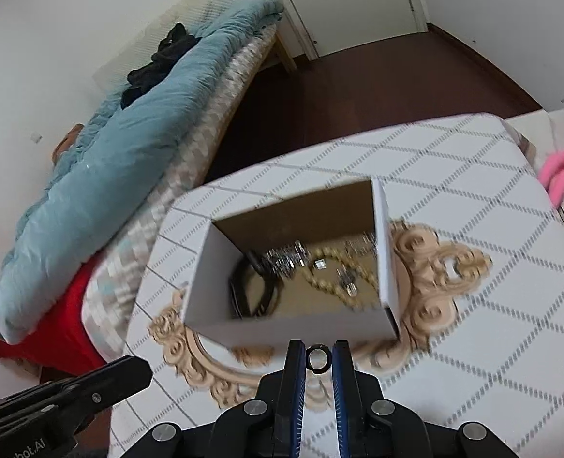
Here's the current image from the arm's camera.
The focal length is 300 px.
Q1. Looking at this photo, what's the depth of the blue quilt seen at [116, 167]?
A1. ~51.7cm

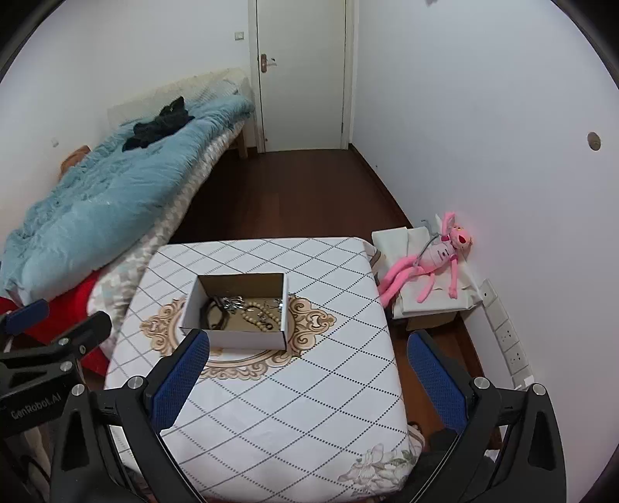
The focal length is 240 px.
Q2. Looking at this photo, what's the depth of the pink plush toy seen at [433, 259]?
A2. ~80.7cm

